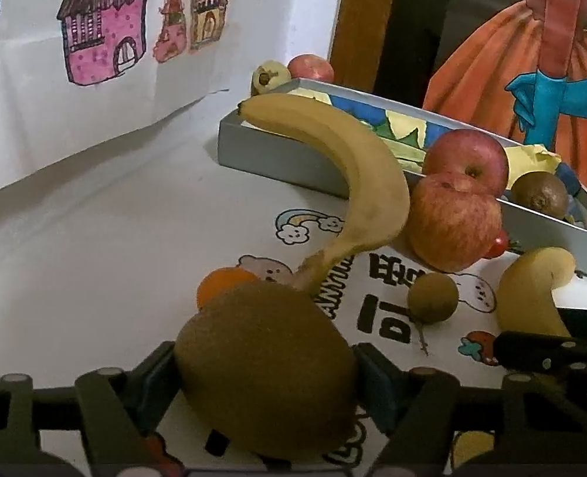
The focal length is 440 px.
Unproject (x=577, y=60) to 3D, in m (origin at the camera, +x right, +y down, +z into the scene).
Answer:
(0.591, -0.366, 0.702)

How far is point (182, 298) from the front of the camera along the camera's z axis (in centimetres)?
20.3

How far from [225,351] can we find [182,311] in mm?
80

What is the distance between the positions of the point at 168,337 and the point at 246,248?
3.35 inches

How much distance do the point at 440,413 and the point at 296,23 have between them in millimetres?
646

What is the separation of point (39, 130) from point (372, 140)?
7.98 inches

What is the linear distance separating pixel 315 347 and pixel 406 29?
0.811 m

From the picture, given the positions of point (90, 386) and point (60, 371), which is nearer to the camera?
point (90, 386)

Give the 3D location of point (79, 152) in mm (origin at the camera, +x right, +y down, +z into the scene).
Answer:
(-133, -54, 245)

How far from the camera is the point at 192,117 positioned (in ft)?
1.253

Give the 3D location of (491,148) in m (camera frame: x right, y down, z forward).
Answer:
(0.150, -0.068, 0.301)

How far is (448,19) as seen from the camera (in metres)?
0.738

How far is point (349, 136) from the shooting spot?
0.279 meters

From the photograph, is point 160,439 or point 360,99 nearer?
point 160,439

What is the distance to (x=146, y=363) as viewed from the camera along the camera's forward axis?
0.117 meters

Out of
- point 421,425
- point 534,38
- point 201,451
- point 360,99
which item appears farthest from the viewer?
point 534,38

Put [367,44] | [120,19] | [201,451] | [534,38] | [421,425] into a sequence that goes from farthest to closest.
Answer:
[534,38] > [367,44] > [120,19] > [201,451] > [421,425]

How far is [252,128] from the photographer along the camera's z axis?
0.320m

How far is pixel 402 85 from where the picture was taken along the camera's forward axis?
82.9 centimetres

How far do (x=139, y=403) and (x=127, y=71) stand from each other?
22.5 centimetres

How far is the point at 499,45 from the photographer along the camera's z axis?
735 mm

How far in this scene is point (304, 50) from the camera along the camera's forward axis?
0.634 m

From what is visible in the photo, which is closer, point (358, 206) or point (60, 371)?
point (60, 371)
